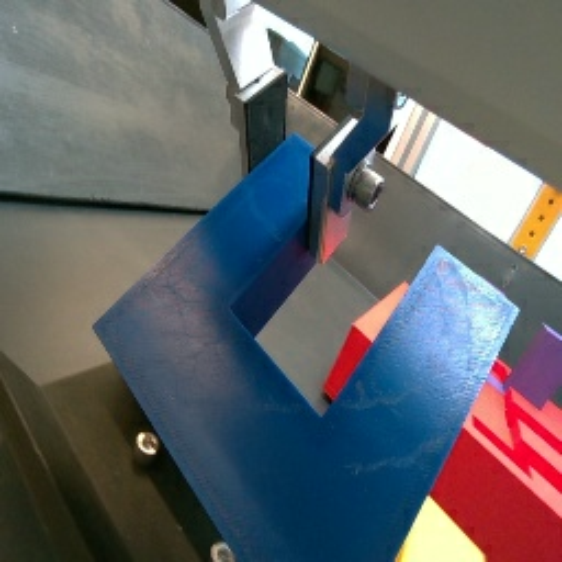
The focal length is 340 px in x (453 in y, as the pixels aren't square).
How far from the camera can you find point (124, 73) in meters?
0.35

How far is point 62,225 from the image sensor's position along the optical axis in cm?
26.3

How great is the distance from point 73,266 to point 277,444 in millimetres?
182

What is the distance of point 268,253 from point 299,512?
0.09m

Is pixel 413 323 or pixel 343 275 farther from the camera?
pixel 343 275

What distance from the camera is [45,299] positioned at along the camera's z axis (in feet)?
0.67

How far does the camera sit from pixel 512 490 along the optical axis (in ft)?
0.70

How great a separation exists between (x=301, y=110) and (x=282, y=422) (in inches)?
21.80

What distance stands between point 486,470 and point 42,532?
0.798ft

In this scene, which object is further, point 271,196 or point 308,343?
point 308,343

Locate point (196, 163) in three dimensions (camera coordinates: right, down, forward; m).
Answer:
(-0.097, -0.109, 0.423)

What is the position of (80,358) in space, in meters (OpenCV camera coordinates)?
(-0.106, 0.032, 0.186)

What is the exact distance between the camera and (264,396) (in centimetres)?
14.5

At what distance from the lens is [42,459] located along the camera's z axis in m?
0.10

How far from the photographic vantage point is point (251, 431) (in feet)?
0.46

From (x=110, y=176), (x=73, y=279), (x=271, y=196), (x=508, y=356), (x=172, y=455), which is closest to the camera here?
(x=172, y=455)

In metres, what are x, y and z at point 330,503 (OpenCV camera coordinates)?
(0.021, 0.062, 0.126)

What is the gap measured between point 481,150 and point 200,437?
1.938ft

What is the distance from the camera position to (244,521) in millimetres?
124

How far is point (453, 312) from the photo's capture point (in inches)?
6.23

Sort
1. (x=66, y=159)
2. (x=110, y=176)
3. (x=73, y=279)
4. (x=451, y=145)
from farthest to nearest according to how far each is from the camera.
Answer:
1. (x=451, y=145)
2. (x=110, y=176)
3. (x=66, y=159)
4. (x=73, y=279)

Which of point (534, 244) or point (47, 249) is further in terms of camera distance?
point (534, 244)

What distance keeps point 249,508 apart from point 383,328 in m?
0.08
